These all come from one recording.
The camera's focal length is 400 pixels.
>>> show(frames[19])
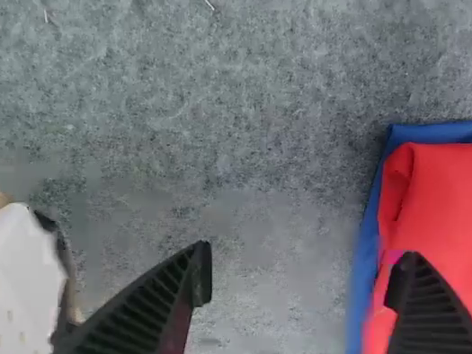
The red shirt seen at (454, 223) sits 18.9 centimetres from the camera.
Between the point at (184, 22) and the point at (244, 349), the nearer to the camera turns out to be the point at (184, 22).
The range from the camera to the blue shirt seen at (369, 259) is 23.6 centimetres.
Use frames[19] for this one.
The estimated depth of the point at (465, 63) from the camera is 21.3 centimetres.
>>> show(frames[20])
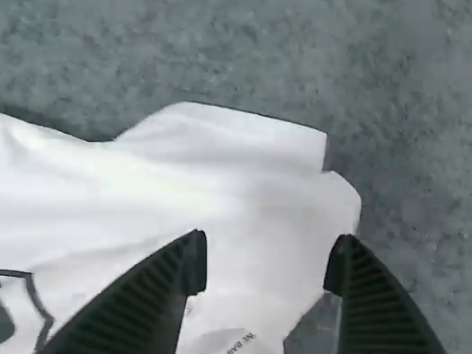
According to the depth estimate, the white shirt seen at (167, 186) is 22.0 centimetres from the camera.
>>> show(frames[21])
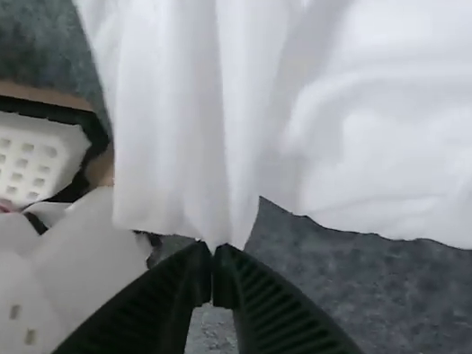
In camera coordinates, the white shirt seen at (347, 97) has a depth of 12.9 centimetres.
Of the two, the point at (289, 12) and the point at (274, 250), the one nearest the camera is the point at (289, 12).
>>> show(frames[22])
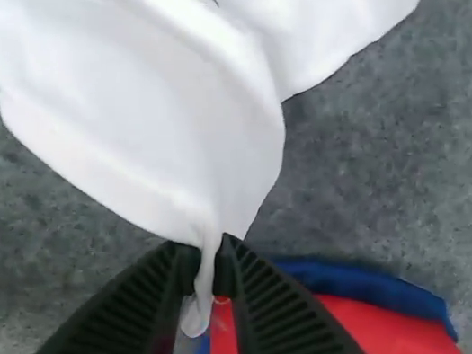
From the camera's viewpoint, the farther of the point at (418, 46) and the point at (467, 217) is the point at (467, 217).
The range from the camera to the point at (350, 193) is 26.1 centimetres.
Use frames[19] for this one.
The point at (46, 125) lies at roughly 18.0 centimetres from the camera.
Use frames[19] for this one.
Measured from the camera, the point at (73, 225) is 19.9 centimetres away.
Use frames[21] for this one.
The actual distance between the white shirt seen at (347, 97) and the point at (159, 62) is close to 6.3 centimetres.
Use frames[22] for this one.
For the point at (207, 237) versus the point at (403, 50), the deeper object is the point at (403, 50).
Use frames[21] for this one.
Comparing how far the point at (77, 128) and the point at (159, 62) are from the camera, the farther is the point at (77, 128).
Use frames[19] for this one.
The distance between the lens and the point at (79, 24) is 16.9 centimetres.
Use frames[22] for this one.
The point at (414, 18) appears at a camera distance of 23.2 centimetres.
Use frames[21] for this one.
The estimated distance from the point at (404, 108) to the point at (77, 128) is 12.5 centimetres.
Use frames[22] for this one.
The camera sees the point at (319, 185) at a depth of 25.4 centimetres.
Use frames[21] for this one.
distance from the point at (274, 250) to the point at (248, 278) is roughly 6.5 centimetres
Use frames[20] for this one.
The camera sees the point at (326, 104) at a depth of 23.8 centimetres.
